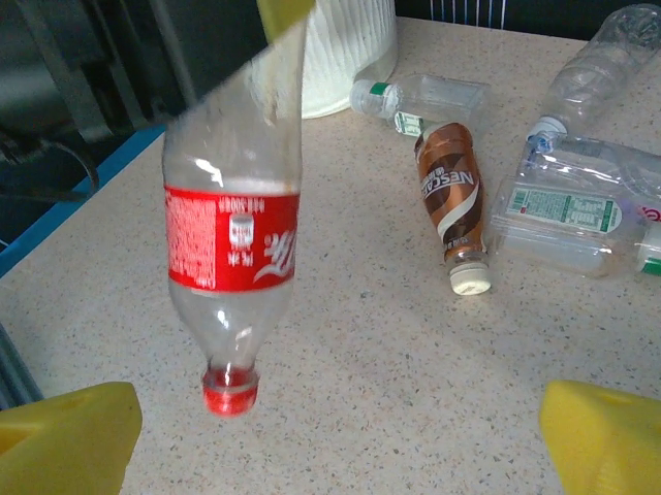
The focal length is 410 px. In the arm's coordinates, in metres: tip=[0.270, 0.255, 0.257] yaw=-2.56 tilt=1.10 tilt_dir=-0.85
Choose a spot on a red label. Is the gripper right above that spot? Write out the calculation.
Red label: pixel (230, 241)
Spot straight below the gripper: (428, 493)
Gap right in the picture: about -0.053 m
Gap up in the picture: about 0.076 m
Picture right, in the arm's axes = (cos(yaw), sin(yaw)) = (cos(-2.56), sin(-2.56)) = (-0.836, -0.549)
Picture up, in the arm's axes = (-sin(yaw), cos(yaw)) = (0.549, -0.836)
Move = gap right * picture right + gap up * picture up = -0.053 * (-0.836, -0.549) + 0.076 * (0.549, -0.836) = (0.086, -0.034) m
New position = tip + move = (0.270, 0.255) + (0.086, -0.034) = (0.356, 0.221) m
Length of the move = sqrt(0.086^2 + (-0.034)^2) = 0.092 m
Lined up (within 0.02 m)? 0.092 >= 0.02, so no
